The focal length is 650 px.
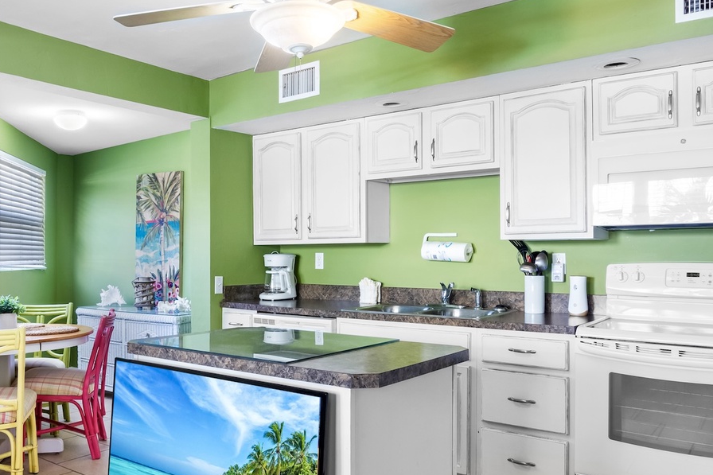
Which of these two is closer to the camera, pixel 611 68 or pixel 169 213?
pixel 611 68

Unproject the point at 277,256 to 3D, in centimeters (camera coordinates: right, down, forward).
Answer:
(-59, 14, 465)

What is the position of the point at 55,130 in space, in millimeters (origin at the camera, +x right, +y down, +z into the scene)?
(-2621, -927, 5389)

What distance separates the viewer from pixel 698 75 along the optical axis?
309 centimetres

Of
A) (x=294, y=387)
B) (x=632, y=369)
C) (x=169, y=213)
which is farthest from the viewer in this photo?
(x=169, y=213)

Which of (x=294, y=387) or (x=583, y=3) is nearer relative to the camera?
(x=294, y=387)

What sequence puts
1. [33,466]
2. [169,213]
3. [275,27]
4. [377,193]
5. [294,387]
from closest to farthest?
1. [294,387]
2. [275,27]
3. [33,466]
4. [377,193]
5. [169,213]

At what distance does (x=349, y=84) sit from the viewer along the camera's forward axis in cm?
385

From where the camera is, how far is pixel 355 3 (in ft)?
7.46

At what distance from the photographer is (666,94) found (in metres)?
3.15

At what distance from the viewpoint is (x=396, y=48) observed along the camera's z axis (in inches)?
144

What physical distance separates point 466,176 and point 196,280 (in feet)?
6.53

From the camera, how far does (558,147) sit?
342 cm

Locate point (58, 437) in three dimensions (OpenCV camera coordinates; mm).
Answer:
(-2100, 1404, 4300)

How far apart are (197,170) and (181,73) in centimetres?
67

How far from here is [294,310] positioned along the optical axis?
3.99 m

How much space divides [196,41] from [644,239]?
8.73 feet

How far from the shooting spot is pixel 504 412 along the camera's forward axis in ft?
10.8

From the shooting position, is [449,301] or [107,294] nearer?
[449,301]

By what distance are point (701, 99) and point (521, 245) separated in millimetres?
1153

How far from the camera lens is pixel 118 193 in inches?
233

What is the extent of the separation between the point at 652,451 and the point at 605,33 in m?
1.83

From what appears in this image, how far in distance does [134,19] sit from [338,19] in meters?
0.74
